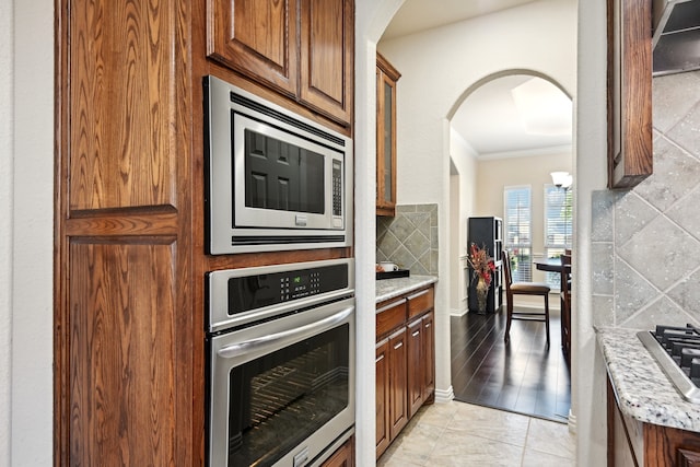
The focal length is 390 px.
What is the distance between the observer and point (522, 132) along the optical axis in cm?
604

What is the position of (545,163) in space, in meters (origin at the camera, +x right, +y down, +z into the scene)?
(3.49, -1.25, 6.95)

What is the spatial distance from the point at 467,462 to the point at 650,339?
4.60 ft

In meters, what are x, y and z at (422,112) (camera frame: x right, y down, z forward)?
(0.58, -0.97, 3.12)

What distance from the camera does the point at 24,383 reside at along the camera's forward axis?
44.3 inches

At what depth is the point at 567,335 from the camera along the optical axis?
3.96 meters

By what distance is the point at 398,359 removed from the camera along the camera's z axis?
229 cm

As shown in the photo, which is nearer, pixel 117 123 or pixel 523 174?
pixel 117 123

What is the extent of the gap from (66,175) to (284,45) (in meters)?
0.77

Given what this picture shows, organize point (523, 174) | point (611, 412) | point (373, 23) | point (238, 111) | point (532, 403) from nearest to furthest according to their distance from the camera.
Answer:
point (238, 111), point (611, 412), point (373, 23), point (532, 403), point (523, 174)

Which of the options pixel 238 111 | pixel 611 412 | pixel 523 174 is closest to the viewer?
pixel 238 111

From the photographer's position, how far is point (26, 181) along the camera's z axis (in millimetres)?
1142

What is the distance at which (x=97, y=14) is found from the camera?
42.2 inches

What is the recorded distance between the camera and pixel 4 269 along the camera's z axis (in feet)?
3.63

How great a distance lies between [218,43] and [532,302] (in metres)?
7.02

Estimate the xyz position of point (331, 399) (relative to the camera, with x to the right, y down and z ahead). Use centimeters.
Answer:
(-7, 63, 147)

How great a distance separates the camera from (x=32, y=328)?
114 centimetres

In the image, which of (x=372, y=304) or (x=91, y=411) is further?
(x=372, y=304)

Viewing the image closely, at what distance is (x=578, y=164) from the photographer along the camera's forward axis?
1463mm

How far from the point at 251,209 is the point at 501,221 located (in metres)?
6.58

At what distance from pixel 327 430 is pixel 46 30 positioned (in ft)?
5.18

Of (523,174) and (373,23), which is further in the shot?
(523,174)

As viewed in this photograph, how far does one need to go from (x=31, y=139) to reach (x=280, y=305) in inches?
34.8
